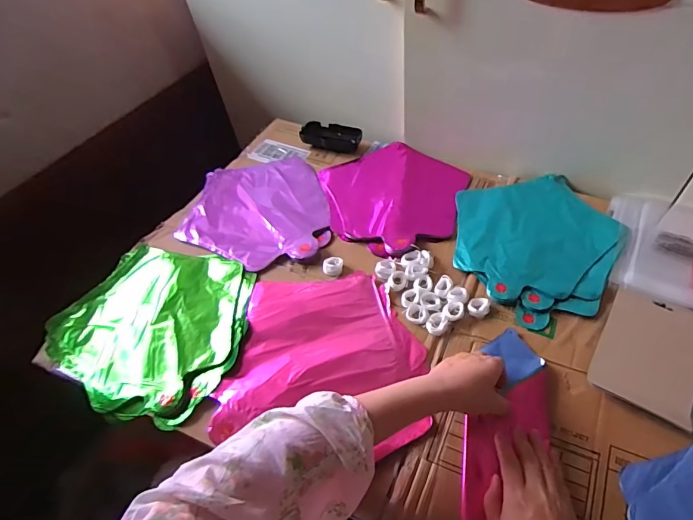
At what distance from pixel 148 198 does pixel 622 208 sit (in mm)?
1038

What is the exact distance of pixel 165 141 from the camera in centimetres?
112.0

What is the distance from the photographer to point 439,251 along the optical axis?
614mm

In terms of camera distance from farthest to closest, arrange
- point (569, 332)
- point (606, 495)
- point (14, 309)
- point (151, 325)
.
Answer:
point (14, 309) > point (151, 325) > point (569, 332) > point (606, 495)

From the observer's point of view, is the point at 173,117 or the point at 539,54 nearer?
the point at 539,54

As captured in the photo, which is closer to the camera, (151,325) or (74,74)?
(151,325)

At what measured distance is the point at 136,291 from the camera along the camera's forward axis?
25.15 inches

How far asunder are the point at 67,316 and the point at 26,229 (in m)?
0.377

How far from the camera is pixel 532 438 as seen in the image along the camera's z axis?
41.8 cm

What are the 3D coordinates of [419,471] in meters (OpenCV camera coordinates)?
(0.080, 0.229, 0.426)

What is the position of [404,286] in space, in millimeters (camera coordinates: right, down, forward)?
(83, 38, 575)

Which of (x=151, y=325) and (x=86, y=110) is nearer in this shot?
(x=151, y=325)

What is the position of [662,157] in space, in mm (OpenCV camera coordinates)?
(485, -157, 607)

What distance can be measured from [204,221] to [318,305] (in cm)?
26.8

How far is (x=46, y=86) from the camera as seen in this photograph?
3.170 feet

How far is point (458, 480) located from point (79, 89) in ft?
3.584

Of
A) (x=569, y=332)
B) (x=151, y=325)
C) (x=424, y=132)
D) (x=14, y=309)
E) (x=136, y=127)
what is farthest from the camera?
(x=136, y=127)

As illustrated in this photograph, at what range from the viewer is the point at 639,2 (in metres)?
0.488

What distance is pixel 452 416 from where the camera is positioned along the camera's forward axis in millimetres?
455

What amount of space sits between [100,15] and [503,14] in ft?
2.650

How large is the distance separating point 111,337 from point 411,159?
545 millimetres

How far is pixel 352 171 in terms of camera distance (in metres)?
0.769

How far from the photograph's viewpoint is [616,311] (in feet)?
1.684
